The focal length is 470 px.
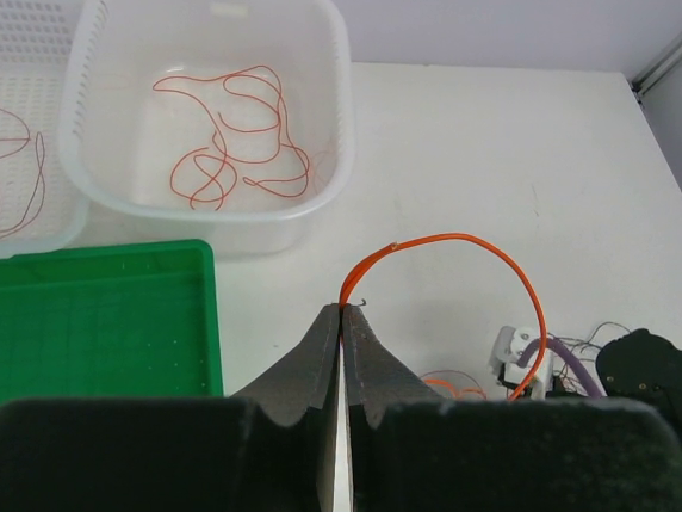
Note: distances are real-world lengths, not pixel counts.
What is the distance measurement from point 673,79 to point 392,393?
41.41 inches

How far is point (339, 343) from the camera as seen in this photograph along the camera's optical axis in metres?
0.112

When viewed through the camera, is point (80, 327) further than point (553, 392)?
Yes

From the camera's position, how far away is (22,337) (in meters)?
0.497

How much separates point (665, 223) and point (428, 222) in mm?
412

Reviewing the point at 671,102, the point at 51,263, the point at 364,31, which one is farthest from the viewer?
the point at 671,102

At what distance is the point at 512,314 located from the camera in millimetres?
624

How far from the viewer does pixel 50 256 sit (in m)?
0.476

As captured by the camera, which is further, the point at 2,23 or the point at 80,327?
the point at 2,23

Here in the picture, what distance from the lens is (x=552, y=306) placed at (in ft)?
2.108

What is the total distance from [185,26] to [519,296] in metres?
0.576

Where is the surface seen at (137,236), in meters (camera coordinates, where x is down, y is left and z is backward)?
(-0.021, 0.224, -0.506)

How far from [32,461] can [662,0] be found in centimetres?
97.5

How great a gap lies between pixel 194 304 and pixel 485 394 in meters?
0.367

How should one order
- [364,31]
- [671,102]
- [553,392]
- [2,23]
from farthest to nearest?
1. [671,102]
2. [364,31]
3. [2,23]
4. [553,392]

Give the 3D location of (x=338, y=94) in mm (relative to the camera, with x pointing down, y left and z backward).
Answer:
(-180, 7, -526)

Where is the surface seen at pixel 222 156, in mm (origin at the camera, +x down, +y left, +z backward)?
(-133, 164, -632)

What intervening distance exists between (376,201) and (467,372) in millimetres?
258

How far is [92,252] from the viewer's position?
48.7cm

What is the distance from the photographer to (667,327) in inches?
26.27

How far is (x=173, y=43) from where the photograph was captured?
636 millimetres

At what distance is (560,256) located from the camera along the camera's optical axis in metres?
0.680

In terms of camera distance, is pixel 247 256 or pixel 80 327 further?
pixel 247 256
